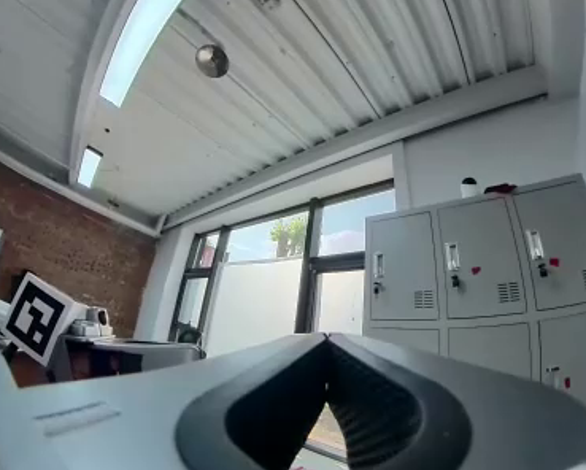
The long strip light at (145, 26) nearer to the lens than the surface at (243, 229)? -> yes
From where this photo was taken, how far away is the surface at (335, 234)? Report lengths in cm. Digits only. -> 223.9
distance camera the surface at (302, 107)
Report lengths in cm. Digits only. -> 177.6
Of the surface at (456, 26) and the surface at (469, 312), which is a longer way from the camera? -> surface at (456, 26)
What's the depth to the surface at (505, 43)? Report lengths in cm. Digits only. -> 88.0
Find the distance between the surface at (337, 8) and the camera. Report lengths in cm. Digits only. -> 103.0
